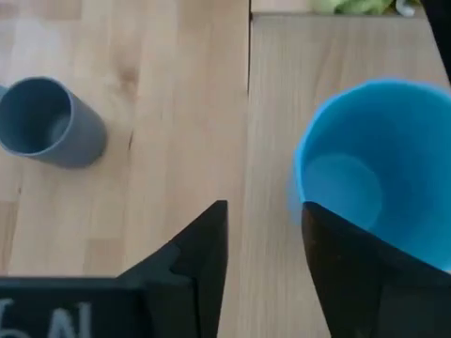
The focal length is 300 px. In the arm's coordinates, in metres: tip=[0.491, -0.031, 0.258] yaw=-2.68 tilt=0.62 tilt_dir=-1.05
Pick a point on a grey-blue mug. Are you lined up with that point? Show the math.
Grey-blue mug: pixel (48, 123)
Where the gripper would land, going straight down: (253, 235)
Offset right in the picture ~ -0.253 m
Offset up in the picture ~ 0.143 m
Picture right, in the arm's axes = (cos(yaw), sin(yaw)) = (cos(-2.68), sin(-2.68)) = (-0.895, -0.445)
Picture up, in the arm's axes = (-sin(yaw), cos(yaw)) = (0.445, -0.895)
Move = offset right * picture right + offset up * picture up = -0.253 * (-0.895, -0.445) + 0.143 * (0.445, -0.895) = (0.290, -0.015) m
New position = tip + move = (0.491, -0.031) + (0.290, -0.015) = (0.781, -0.046) m
Distance to move = sqrt(0.290**2 + (-0.015)**2) = 0.290 m
Lined up (within 0.02 m)? 0.290 >= 0.02, so no
